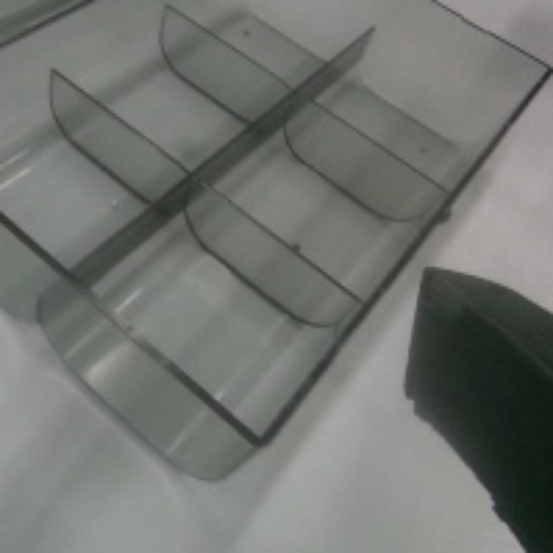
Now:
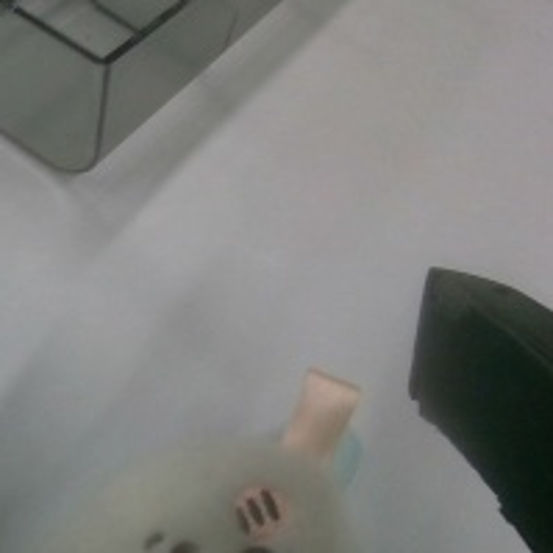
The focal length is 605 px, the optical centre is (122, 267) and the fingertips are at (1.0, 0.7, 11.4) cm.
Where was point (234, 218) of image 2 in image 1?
[350, 523]
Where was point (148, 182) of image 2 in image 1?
[263, 472]
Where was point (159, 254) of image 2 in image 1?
out of view
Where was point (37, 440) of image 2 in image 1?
out of view
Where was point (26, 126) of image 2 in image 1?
[137, 408]
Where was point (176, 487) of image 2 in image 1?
out of view
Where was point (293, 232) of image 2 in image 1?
[409, 543]
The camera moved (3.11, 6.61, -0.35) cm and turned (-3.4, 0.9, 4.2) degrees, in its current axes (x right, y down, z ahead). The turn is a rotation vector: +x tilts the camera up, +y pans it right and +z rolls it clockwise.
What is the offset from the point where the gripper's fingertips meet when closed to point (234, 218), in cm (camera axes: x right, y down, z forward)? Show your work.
Match in image 1: (350, 523)
Lens distortion: small
With the camera's turn undone = (350, 523) rotated by (3.4, -0.9, -4.2) degrees = (351, 464)
Disparity in y = 464 − 218 = 246 px
Pixels from centre = 464 − 267 = 197 px
Depth = (focal length × move down − pixels from centre × move ahead) ÷ disparity = (605 × 6.61 − 197 × (-0.35)) ÷ 246 = (3999.05 − (-68.95)) ÷ 246 = 4068 ÷ 246 = 16.5 cm
Right of the camera = (x − centre x) × depth ÷ focal length = (234 − 122) × 16.5 ÷ 605 = 3.1 cm
Down from the camera = (y − centre y) × depth ÷ focal length = (218 − 267) × 16.5 ÷ 605 = -1.3 cm
From the fingertips = (right, down, depth) − fingertips = (3.1, -1.3, 16.5) − (1.0, 0.7, 11.4) = (2.1, -2.0, 5.1) cm
Would closing now pinch that exact spot? no
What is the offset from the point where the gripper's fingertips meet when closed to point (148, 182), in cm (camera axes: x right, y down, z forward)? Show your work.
Match in image 1: (263, 472)
Lens distortion: small
With the camera's turn undone = (263, 472) rotated by (3.4, -0.9, -4.2) degrees = (264, 422)
Disparity in y = 422 − 182 = 240 px
Pixels from centre = 422 − 267 = 155 px
Depth = (focal length × move down − pixels from centre × move ahead) ÷ disparity = (605 × 6.61 − 155 × (-0.35)) ÷ 240 = (3999.05 − (-54.25)) ÷ 240 = 4053.3 ÷ 240 = 16.9 cm
Right of the camera = (x − centre x) × depth ÷ focal length = (148 − 122) × 16.9 ÷ 605 = 0.7 cm
Down from the camera = (y − centre y) × depth ÷ focal length = (182 − 267) × 16.9 ÷ 605 = -2.4 cm
From the fingertips = (right, down, depth) − fingertips = (0.7, -2.4, 16.9) − (1.0, 0.7, 11.4) = (-0.3, -3.1, 5.5) cm
Would closing now pinch that exact spot? no
